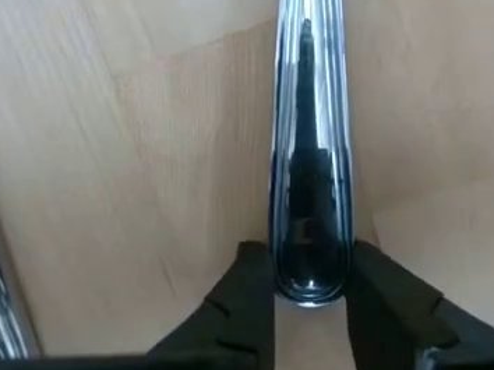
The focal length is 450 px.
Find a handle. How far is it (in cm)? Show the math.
Pixel: (307, 268)
Opposite edges: (274, 123), (348, 123)
Apparent span = 348 - 274 = 74 px
Physical span ~ 1.4 cm
Distance from the camera = focal length * physical span / apparent span = 450 * 1.4 / 74 = 8.5 cm
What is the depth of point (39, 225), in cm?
9.5
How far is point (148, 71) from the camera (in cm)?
8.7
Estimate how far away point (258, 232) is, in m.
0.095
